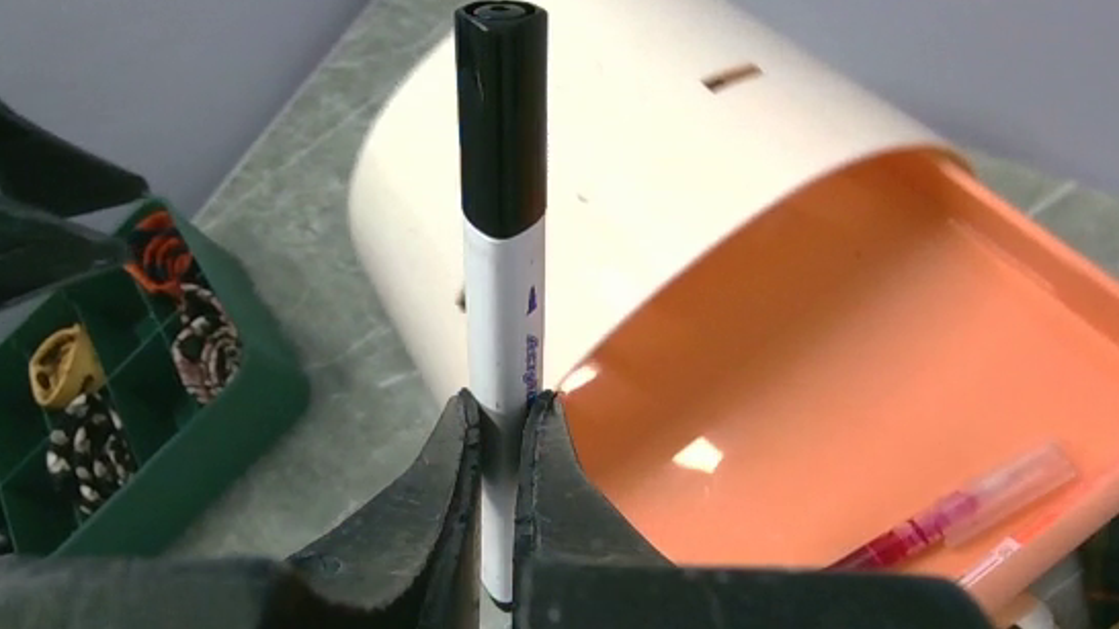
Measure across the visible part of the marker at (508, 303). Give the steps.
Real size ≈ 1.2 cm
Endpoints: (466, 303), (544, 303)
Size in pixels = 544 - 466 = 78 px
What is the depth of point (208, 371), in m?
0.59
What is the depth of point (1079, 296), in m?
0.26
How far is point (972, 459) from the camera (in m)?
0.26
